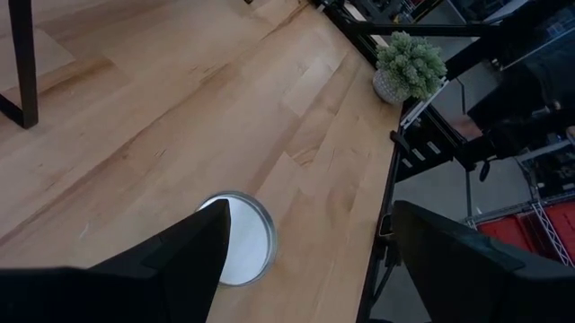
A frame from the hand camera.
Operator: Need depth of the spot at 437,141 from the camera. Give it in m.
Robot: 0.785 metres
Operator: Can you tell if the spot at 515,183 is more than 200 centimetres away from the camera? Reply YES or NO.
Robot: YES
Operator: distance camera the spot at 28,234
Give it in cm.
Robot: 21.7 centimetres
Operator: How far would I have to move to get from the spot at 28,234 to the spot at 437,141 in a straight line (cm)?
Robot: 83.2 centimetres
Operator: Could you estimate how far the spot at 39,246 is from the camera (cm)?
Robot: 21.8 centimetres
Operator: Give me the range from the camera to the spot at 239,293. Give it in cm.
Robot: 29.4 centimetres
